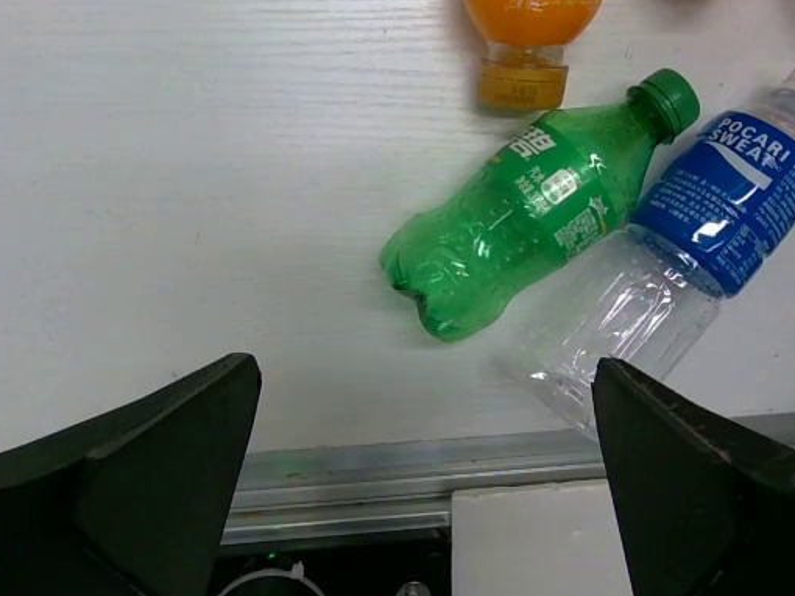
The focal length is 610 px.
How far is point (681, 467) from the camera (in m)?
0.095
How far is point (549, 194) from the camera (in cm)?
25.4
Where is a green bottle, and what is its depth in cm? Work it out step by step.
Location: (561, 184)
Edge pixels: (415, 299), (689, 85)
Span in pixels = sqrt((689 - 415)^2 + (299 - 85)^2) = 348 px
Physical span: about 15.4 cm
Distance from the camera = focal length * physical span / span in pixels = 610 * 15.4 / 348 = 27.0 cm
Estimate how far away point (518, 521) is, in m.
0.344
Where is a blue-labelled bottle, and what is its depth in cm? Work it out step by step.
Location: (700, 233)
Edge pixels: (648, 192), (746, 281)
Span in pixels = sqrt((746 - 648)^2 + (281 - 192)^2) = 132 px
Physical span: about 5.9 cm
Distance from the camera = focal length * physical span / span in pixels = 610 * 5.9 / 132 = 27.3 cm
